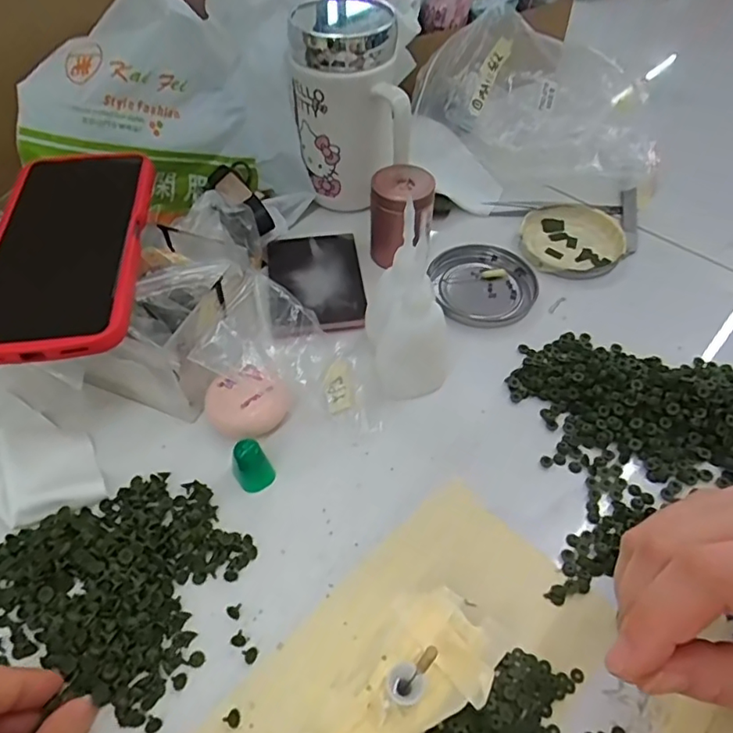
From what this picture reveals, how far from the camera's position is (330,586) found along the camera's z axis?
27.9cm

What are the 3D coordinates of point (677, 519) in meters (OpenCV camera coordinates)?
(0.112, 0.055, 0.200)

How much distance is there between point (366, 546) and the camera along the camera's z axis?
29.2 centimetres

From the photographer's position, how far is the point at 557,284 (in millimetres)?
420

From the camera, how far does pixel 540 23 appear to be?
55.6cm

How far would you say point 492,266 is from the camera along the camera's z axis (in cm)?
42.8

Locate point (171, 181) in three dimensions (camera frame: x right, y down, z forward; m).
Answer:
(-0.156, -0.148, 0.443)

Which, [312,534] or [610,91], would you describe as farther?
[610,91]

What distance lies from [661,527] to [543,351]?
0.627 ft

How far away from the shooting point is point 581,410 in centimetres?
34.2

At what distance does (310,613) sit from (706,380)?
27.0cm

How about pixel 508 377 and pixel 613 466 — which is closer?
pixel 613 466

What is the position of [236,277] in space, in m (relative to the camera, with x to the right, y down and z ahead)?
(-0.079, -0.054, 0.338)

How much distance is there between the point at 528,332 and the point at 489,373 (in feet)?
0.158

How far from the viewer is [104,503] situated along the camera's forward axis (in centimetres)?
30.3

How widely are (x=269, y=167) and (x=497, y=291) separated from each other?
8.10 inches

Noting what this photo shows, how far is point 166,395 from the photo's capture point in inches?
13.27

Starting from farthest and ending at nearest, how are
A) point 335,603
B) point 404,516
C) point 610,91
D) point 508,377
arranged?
point 610,91
point 508,377
point 404,516
point 335,603

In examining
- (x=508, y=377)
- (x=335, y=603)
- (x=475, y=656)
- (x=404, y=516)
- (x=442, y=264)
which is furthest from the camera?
(x=442, y=264)

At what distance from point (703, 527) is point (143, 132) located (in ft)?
1.386

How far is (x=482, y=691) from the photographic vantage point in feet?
0.725

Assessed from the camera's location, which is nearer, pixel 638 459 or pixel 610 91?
pixel 638 459

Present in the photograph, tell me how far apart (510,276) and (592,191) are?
13.5 centimetres
